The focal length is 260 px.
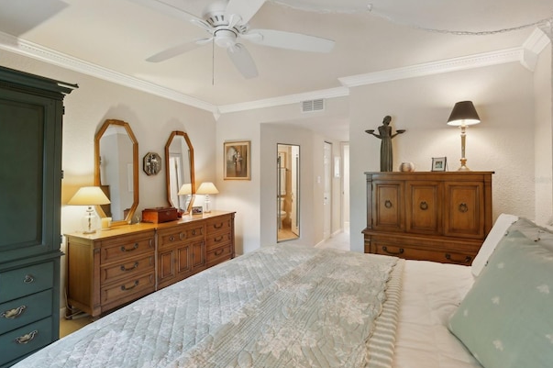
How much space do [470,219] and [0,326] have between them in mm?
3484

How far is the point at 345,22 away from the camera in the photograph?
6.57 feet

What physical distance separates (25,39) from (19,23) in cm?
30

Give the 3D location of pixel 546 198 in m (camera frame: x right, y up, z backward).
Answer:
(2.28, -0.12, -2.28)

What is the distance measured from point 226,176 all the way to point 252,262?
113 inches

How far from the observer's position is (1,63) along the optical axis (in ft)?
6.98

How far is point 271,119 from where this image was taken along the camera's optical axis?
4.05m

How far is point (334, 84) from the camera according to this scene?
3.38 meters

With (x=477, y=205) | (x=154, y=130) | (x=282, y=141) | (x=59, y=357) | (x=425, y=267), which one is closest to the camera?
(x=59, y=357)

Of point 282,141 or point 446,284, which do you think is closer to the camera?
point 446,284

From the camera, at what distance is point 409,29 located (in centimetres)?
213

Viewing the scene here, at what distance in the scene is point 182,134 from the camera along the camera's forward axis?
12.5 ft

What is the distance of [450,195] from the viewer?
237cm

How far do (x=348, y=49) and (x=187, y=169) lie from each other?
2.72 m

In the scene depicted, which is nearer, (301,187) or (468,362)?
(468,362)

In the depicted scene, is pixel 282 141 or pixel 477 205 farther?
pixel 282 141

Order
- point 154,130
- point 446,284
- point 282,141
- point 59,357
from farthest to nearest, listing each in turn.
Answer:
point 282,141 > point 154,130 > point 446,284 > point 59,357

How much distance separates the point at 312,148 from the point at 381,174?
2416 mm

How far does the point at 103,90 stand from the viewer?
285cm

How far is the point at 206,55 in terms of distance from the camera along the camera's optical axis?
253 centimetres

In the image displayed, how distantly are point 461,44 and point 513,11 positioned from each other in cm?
49

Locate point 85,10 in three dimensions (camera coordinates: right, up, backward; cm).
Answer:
(-136, 123, -181)

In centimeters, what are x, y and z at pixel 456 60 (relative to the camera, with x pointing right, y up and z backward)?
(181, 125, -267)
